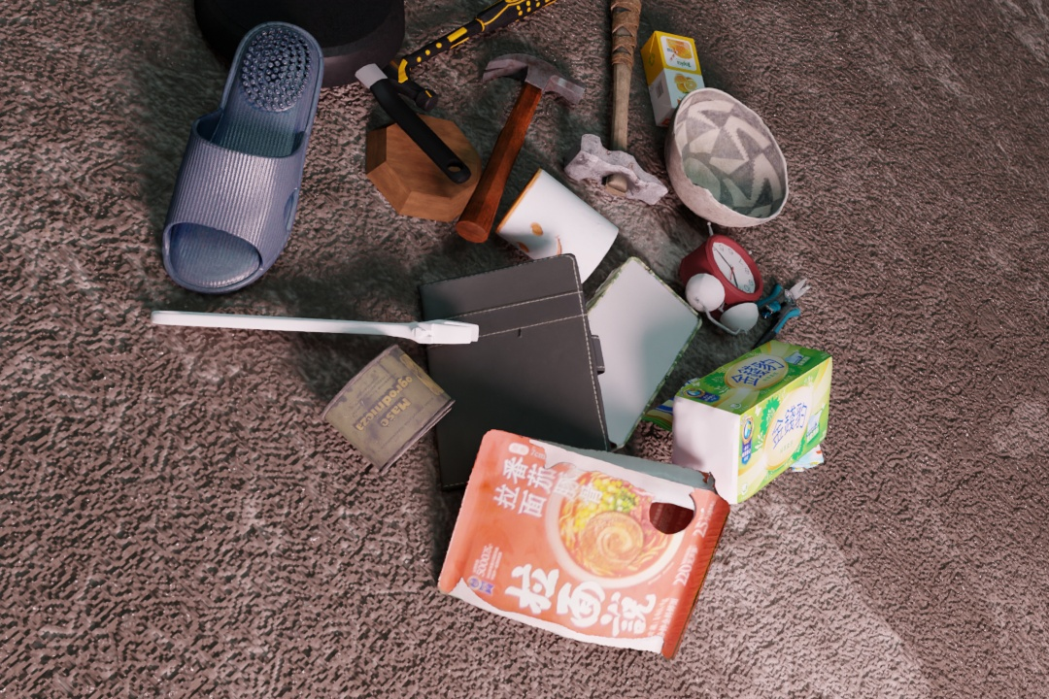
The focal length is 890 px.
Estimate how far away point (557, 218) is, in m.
0.898
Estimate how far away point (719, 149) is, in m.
1.040
